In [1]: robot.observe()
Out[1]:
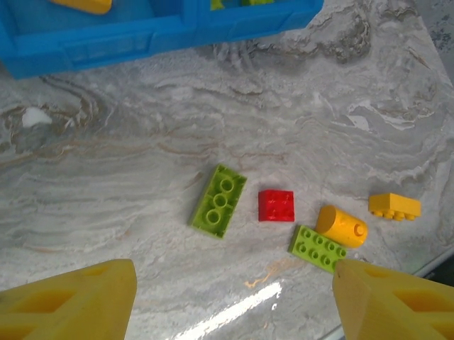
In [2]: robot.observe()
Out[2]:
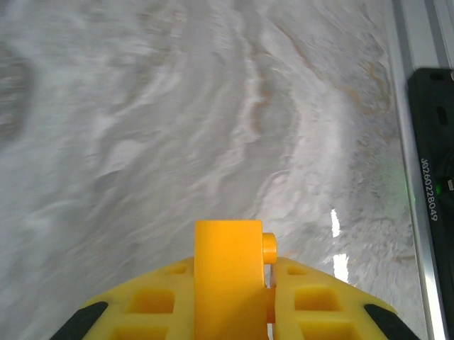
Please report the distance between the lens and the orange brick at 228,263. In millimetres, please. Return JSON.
{"estimate_mm": 71}
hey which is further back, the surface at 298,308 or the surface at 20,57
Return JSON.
{"estimate": "surface at 20,57"}
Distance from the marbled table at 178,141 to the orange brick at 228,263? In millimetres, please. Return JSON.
{"estimate_mm": 145}
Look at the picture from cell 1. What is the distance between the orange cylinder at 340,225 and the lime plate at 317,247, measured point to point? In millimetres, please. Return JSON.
{"estimate_mm": 34}
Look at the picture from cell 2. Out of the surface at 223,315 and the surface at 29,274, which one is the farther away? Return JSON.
{"estimate": "surface at 29,274"}
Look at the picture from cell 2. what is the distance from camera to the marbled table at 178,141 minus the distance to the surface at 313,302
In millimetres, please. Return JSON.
{"estimate_mm": 138}
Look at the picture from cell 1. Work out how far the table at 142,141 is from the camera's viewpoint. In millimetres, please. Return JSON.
{"estimate_mm": 264}
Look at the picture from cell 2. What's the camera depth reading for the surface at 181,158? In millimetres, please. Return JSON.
{"estimate_mm": 198}
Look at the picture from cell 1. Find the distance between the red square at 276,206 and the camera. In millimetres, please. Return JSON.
{"estimate_mm": 278}
